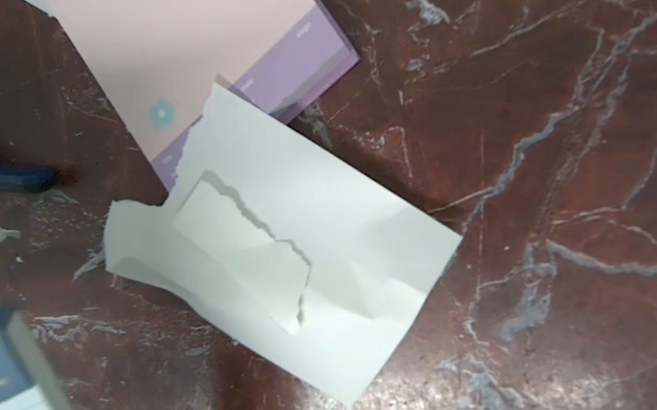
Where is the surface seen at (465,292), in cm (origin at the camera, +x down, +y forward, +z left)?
(3.1, 18.3, -5.2)

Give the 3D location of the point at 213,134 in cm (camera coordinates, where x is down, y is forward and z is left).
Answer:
(-2.6, 18.6, 4.5)

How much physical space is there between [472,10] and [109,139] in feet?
0.541

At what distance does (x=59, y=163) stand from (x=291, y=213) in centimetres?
12.4

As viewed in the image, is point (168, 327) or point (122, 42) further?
point (168, 327)

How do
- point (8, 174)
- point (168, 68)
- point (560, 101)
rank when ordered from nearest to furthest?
point (560, 101)
point (168, 68)
point (8, 174)

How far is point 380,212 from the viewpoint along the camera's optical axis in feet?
0.589

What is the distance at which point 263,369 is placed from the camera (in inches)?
8.35

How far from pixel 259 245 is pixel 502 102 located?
105mm

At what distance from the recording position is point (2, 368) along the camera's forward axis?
10.8cm

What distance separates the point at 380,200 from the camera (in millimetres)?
179

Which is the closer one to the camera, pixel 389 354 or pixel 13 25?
pixel 389 354

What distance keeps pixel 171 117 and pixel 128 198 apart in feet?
0.166

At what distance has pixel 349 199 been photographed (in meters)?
0.181

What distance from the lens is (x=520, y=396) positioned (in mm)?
182

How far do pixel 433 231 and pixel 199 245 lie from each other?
3.71 inches

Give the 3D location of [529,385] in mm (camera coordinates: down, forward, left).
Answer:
(63, 181, -75)

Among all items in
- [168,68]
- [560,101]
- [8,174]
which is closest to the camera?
[560,101]

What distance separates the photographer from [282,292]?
191mm

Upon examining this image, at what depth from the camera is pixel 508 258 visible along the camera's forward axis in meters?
0.176

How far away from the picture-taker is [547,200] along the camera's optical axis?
6.68 inches

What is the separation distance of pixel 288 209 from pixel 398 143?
0.049m
